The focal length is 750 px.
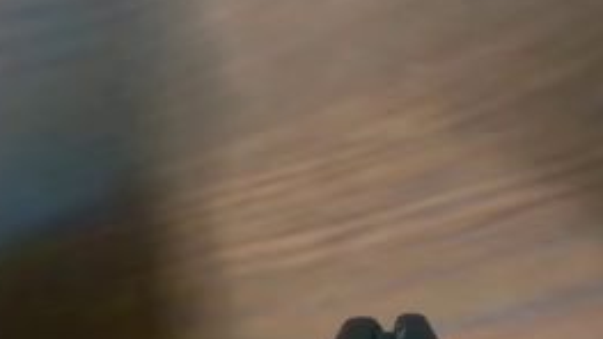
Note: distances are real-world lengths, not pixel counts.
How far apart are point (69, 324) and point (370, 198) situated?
0.127m

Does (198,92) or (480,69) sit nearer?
(480,69)

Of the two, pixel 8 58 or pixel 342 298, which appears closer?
pixel 342 298

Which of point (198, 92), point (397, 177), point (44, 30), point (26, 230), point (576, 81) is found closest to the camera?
point (576, 81)

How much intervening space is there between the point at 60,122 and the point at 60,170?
0.021m

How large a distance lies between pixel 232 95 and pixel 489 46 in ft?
0.320

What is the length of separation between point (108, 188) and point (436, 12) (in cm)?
14.3

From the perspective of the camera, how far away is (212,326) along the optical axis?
0.857 feet

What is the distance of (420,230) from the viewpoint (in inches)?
9.13

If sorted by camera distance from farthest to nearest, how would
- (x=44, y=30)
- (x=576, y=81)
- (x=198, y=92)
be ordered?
(x=44, y=30), (x=198, y=92), (x=576, y=81)

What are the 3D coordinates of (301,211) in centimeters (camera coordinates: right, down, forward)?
(0.1, 1.4, 25.4)

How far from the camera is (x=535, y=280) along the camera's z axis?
0.211 meters

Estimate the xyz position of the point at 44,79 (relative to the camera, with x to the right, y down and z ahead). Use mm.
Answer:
(-109, -40, 329)

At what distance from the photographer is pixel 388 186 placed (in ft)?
0.790

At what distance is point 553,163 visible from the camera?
8.50 inches

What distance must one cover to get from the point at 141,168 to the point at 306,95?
7.3 cm

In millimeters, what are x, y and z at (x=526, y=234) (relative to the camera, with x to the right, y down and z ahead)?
(66, 19, 216)

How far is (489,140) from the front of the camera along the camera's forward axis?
0.227 m

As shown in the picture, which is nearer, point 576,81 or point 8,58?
point 576,81

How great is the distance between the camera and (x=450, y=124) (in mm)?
234

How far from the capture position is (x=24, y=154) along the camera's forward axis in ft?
1.064

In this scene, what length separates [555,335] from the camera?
206 mm

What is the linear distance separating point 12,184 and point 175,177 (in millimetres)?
83
